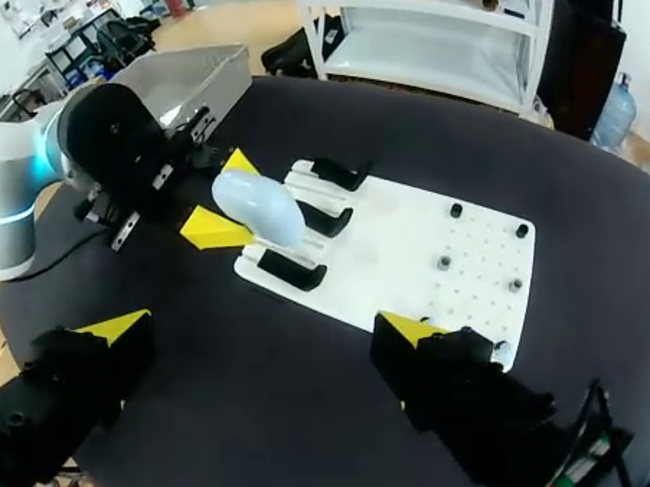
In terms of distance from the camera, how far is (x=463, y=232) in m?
0.293

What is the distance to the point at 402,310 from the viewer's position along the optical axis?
269 millimetres

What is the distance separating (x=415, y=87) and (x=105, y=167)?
1610mm

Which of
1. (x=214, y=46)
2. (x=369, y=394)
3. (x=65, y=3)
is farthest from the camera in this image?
(x=65, y=3)

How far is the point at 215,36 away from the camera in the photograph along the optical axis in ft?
7.484

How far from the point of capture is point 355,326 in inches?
10.72

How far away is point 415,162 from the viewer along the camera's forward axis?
0.346 meters

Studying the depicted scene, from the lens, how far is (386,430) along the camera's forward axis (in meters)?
0.226

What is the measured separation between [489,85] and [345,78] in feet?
2.654

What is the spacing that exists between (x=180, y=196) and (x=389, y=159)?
0.250m

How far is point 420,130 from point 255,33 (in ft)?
8.267

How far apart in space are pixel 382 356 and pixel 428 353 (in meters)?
0.030

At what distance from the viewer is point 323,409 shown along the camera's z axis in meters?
0.242

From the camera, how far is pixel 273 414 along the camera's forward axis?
244 millimetres

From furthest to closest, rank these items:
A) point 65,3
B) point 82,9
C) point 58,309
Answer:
point 82,9, point 65,3, point 58,309

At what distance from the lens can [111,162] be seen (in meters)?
0.170

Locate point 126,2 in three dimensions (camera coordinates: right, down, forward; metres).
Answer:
(-2.531, -3.230, 2.442)

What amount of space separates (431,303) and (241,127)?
0.356 m

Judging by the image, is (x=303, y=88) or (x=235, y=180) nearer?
(x=235, y=180)

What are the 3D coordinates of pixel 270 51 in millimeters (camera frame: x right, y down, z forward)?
(-312, -1232, 1655)

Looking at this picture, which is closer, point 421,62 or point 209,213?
point 209,213

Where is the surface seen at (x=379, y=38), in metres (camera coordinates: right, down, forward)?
(0.386, -1.213, 1.523)

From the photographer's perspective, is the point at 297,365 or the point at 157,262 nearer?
the point at 297,365
